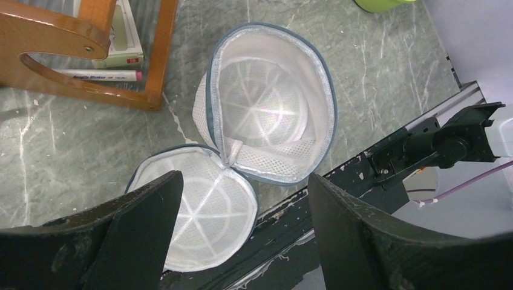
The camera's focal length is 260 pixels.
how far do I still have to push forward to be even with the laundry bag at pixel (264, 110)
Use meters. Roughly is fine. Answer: 0.21
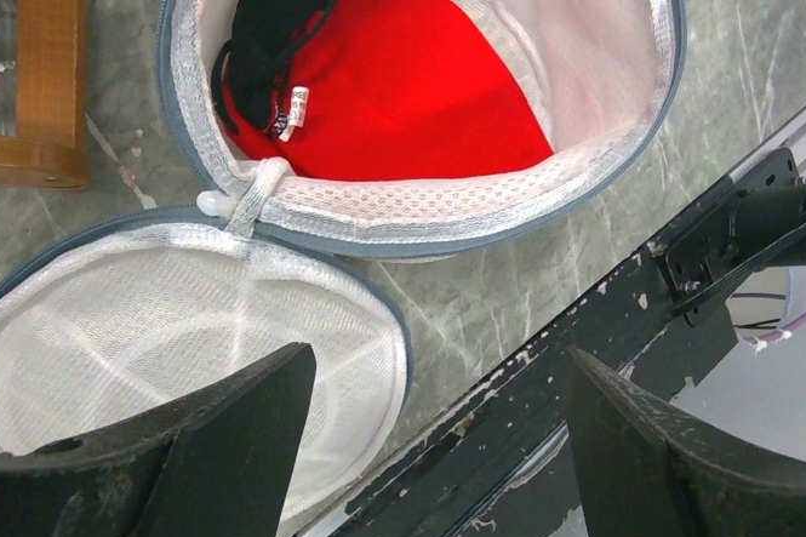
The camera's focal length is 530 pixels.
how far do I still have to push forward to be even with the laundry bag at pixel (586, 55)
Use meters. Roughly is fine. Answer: 0.15
